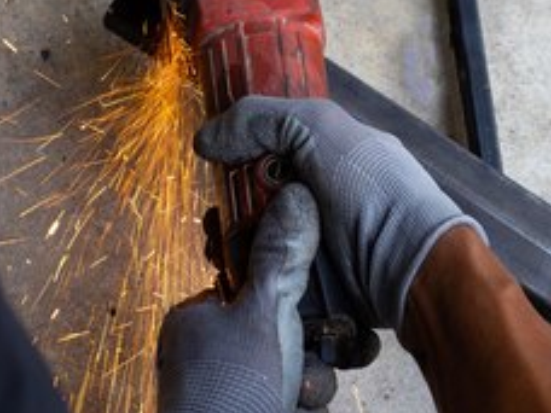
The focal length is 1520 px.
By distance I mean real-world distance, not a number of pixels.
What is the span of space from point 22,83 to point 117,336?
1.42ft

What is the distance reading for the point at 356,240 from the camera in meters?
1.87

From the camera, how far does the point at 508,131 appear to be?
257cm

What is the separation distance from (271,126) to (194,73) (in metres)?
0.24

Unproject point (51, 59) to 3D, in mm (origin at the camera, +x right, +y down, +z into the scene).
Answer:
(-360, -237, 2446)

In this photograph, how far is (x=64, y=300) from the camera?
238 centimetres

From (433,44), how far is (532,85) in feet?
0.61

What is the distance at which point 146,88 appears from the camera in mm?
2446

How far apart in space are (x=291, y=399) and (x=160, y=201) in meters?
0.64

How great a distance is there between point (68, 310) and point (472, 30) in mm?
794

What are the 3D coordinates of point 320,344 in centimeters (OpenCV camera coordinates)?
(6, 17, 190)

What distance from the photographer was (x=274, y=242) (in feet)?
6.14

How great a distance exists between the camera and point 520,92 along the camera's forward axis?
8.45 feet

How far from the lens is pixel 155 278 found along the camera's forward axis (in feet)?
7.87

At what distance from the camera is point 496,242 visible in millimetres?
2235

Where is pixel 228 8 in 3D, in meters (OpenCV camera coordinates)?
(-0.06, -0.26, 2.01)

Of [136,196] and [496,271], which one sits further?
[136,196]

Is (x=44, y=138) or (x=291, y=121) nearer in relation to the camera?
(x=291, y=121)

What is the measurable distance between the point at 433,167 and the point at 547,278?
23 cm

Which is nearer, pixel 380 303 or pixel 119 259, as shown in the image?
pixel 380 303

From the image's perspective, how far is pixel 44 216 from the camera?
2.40m
